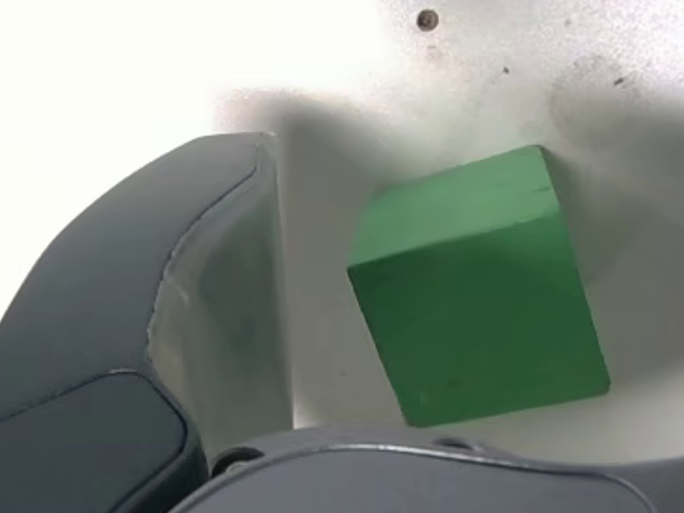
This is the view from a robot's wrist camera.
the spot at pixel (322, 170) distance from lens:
6.9 inches
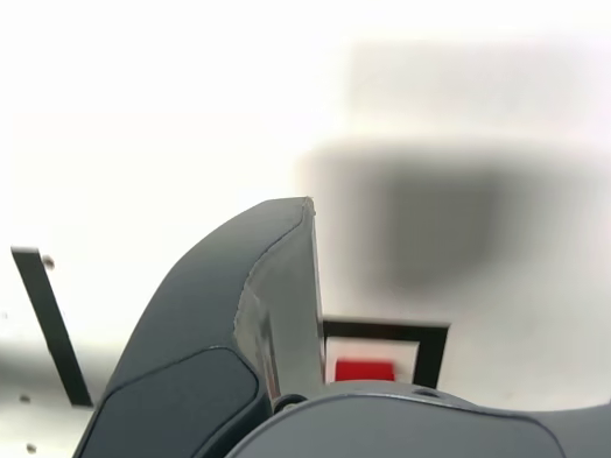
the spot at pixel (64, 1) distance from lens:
8.9 inches
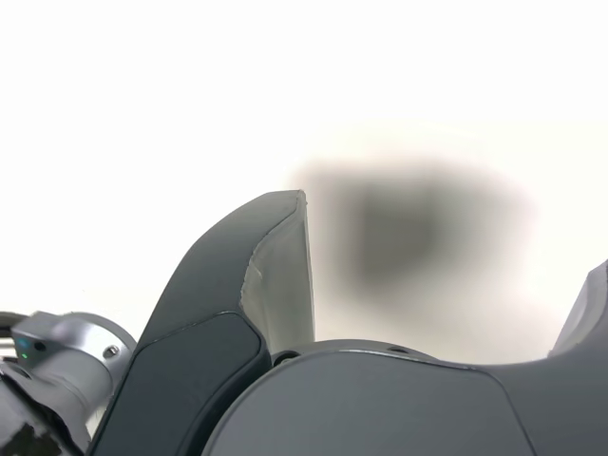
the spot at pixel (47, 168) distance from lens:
11.4 inches
